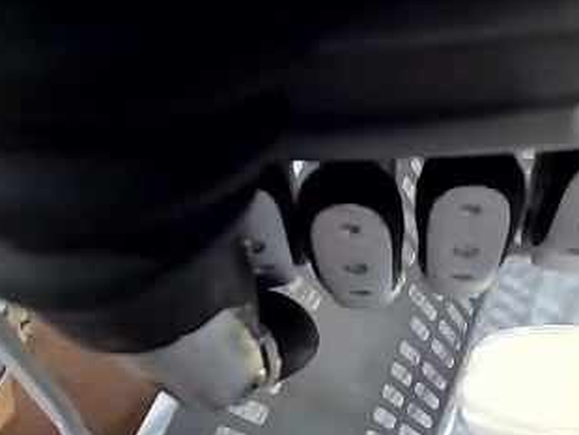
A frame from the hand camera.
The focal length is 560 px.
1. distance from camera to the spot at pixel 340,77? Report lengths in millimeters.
64
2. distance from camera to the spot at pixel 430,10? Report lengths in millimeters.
58
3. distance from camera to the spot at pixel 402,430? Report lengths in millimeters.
285
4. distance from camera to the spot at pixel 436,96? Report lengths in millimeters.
63
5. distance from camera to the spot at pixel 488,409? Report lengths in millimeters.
274
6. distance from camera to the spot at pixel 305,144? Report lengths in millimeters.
71
